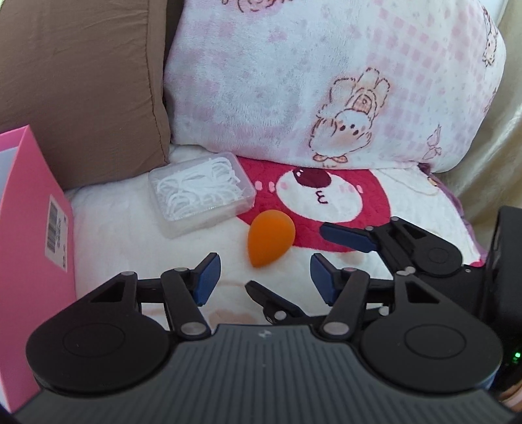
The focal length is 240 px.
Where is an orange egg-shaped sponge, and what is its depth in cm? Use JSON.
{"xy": [272, 230], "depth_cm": 20.1}
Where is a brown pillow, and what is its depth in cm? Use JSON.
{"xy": [82, 67], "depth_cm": 11.9}
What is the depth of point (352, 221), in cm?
26.9
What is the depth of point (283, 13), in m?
0.157
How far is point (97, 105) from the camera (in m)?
0.148
